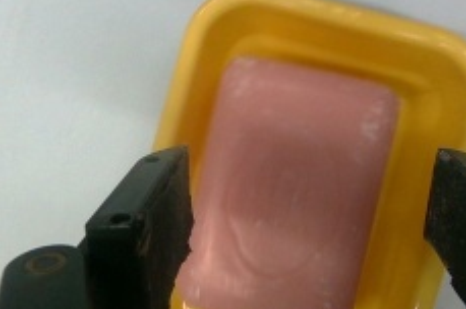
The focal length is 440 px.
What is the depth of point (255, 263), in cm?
12.5
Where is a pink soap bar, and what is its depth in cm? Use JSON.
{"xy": [304, 118], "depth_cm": 12.3}
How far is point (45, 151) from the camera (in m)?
0.174
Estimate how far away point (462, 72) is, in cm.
12.5
